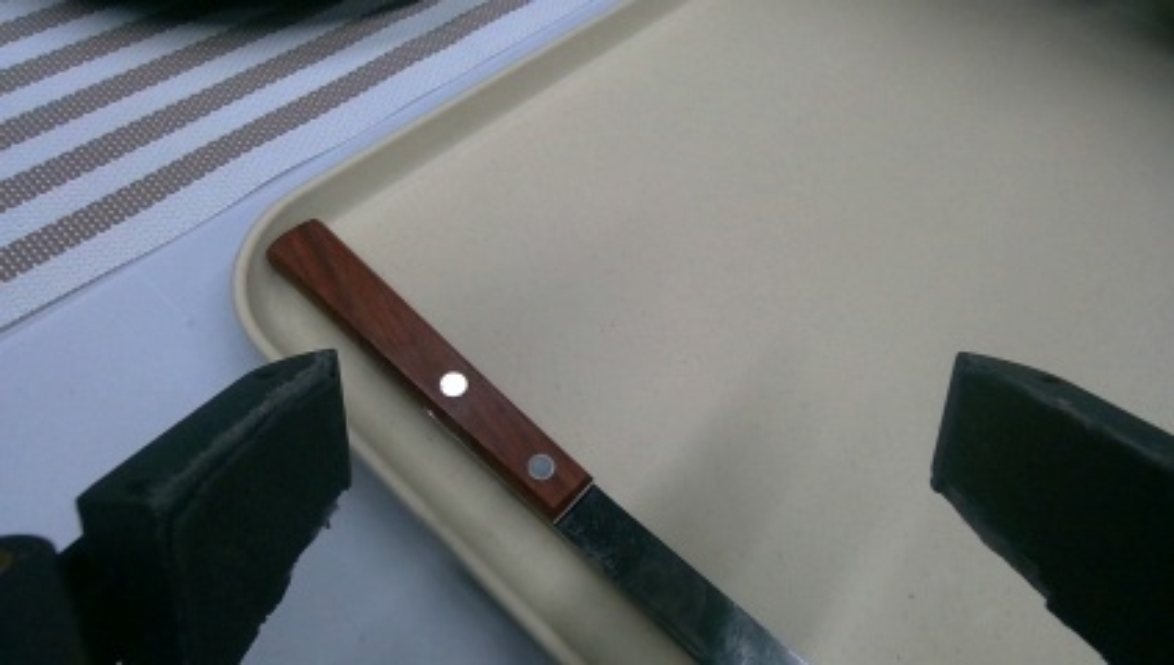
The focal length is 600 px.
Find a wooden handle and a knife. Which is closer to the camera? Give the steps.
Wooden handle: at (311, 256), depth ~ 15.0 cm
Knife: at (696, 613), depth ~ 12.3 cm
Depths: 12.3 < 15.0
Answer: knife
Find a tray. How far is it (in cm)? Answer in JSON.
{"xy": [768, 200], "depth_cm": 19.3}
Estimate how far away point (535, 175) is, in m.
0.186
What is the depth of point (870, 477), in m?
0.148
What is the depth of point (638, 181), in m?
0.190
